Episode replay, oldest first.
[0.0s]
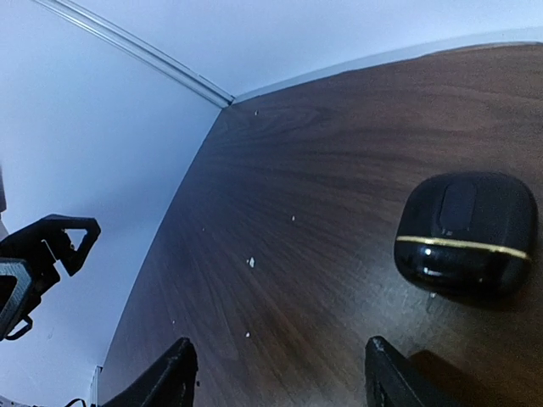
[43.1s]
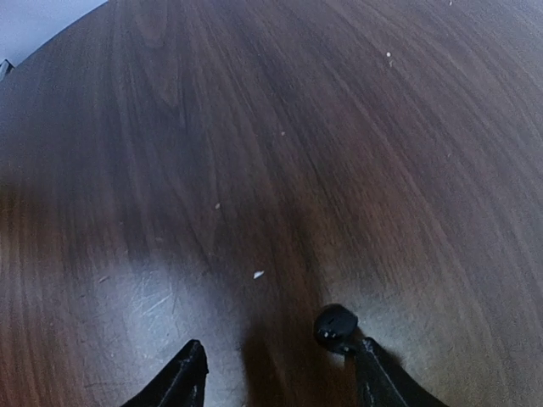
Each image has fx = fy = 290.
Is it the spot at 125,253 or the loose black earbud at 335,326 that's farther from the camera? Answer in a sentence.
Of the spot at 125,253 and the loose black earbud at 335,326, the more distant from the viewpoint is the spot at 125,253.

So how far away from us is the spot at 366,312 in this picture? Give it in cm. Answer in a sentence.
The distance from the camera to the spot at 366,312 is 11.1 cm.

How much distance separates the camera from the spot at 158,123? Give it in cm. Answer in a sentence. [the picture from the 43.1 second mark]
The spot at 158,123 sits 16.2 cm from the camera.

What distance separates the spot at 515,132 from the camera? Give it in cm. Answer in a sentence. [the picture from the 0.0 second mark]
Looking through the camera, the spot at 515,132 is about 9.1 cm away.

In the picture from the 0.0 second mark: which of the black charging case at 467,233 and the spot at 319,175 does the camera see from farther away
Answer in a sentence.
When the black charging case at 467,233 and the spot at 319,175 are compared by camera distance, the farther is the spot at 319,175.

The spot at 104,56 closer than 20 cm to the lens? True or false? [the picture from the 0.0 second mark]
False.

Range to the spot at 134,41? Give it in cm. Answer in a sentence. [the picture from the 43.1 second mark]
The spot at 134,41 sits 20.5 cm from the camera.

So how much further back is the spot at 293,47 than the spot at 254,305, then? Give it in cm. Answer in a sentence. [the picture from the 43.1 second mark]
Seen from the camera, the spot at 293,47 lies further off than the spot at 254,305 by about 5.0 cm.

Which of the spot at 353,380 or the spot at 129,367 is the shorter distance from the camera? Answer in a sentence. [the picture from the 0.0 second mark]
For the spot at 353,380 versus the spot at 129,367, closer to the camera is the spot at 353,380.

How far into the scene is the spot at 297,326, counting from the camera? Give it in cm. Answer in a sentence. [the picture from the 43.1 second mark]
From the lens, the spot at 297,326 is about 11.3 cm away.

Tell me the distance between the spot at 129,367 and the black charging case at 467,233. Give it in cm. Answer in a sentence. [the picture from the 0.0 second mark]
A straight line from the spot at 129,367 to the black charging case at 467,233 would be 45.5 cm long.

